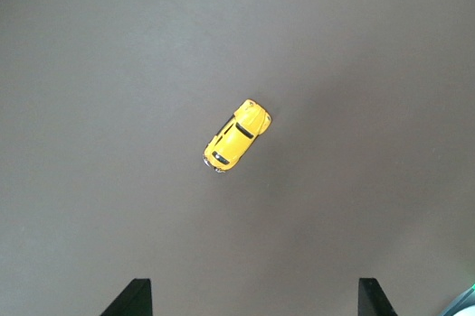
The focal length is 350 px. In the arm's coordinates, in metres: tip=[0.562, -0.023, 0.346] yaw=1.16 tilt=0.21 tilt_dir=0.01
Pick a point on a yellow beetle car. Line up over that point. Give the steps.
Yellow beetle car: at (250, 121)
Spot straight below the gripper: (248, 131)
Gap right in the picture ≈ 0.003 m
Gap up in the picture ≈ 0.013 m
Picture right, in the arm's axes = (cos(yaw), sin(yaw)) = (cos(1.16), sin(1.16)) = (0.399, 0.917)
Picture up, in the arm's axes = (-sin(yaw), cos(yaw)) = (-0.917, 0.399)
Move = gap right * picture right + gap up * picture up = 0.003 * (0.399, 0.917) + 0.013 * (-0.917, 0.399) = (-0.011, 0.008) m
New position = tip + move = (0.562, -0.023) + (-0.011, 0.008) = (0.551, -0.015) m
Distance to move = sqrt((-0.011)^2 + 0.008^2) = 0.014 m
Lined up before moving (within 0.02 m)? 0.014 < 0.02, so yes
